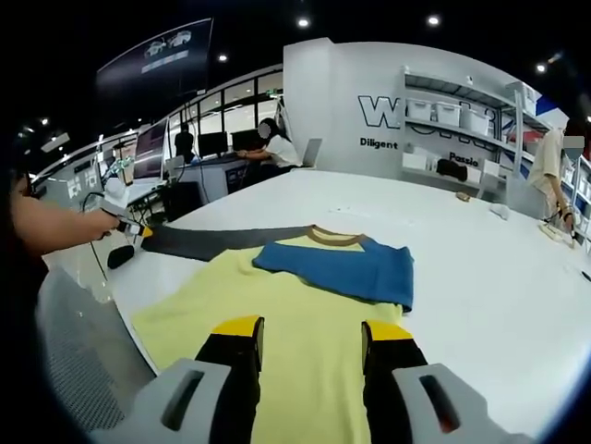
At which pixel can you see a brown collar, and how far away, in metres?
[334,236], 0.438 metres

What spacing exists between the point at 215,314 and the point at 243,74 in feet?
14.514

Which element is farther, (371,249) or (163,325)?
(371,249)

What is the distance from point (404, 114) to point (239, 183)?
80.98 inches

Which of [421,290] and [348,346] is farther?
[421,290]

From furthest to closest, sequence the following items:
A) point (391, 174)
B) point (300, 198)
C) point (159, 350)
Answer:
point (391, 174) > point (300, 198) > point (159, 350)

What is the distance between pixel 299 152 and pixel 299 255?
8.032ft

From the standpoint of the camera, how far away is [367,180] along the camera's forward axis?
95.9cm

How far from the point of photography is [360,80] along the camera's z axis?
6.560 feet

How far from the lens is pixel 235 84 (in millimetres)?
3175

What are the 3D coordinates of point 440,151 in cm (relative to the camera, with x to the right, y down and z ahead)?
(175.8, -107.0, 197.6)

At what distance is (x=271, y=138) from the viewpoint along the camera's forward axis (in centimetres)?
201.5

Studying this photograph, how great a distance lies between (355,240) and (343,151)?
8.198ft

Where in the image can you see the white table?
[481,277]

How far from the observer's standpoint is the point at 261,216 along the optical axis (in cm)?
55.6

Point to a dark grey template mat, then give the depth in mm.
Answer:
(222, 243), 426 mm

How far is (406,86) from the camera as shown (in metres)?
1.741

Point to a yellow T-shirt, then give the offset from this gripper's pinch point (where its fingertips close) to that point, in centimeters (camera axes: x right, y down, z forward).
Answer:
(277, 319), offset (-5.1, 6.3, 11.7)

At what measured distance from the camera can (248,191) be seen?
2.638ft

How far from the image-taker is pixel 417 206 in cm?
62.5

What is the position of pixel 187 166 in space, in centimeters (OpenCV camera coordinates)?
(-167.8, -93.6, 227.4)
